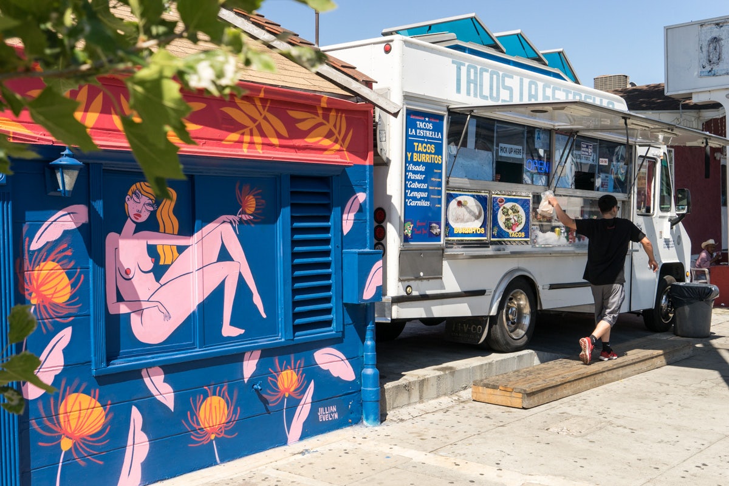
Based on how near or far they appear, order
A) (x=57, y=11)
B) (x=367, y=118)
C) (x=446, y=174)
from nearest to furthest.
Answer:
1. (x=57, y=11)
2. (x=367, y=118)
3. (x=446, y=174)

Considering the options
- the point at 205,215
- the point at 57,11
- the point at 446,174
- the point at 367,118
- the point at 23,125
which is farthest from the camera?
the point at 446,174

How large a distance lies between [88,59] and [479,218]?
689cm

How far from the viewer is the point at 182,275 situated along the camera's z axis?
5.22 metres

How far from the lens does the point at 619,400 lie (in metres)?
7.51

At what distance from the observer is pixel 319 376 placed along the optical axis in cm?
610

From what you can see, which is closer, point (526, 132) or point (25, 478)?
point (25, 478)

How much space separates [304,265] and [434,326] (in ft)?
17.6

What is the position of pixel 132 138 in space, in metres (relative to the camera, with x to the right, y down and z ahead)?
(-0.37, -0.17, 1.24)

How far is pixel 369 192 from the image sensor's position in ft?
21.0

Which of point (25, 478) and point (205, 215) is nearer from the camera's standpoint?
point (25, 478)

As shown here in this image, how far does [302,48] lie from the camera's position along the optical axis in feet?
4.45

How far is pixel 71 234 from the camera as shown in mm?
4582

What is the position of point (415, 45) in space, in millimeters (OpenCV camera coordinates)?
(476, -1835, 7148)

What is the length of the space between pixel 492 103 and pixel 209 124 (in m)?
3.57

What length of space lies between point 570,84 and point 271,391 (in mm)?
5682

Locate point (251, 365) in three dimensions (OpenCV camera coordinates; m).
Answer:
(-0.82, 0.89, 5.60)

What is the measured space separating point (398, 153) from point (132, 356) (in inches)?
126

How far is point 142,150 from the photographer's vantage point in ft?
4.07

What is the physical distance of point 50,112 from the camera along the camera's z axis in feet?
4.12

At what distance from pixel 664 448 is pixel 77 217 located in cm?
459

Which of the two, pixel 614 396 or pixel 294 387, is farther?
pixel 614 396

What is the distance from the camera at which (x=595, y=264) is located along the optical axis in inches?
334
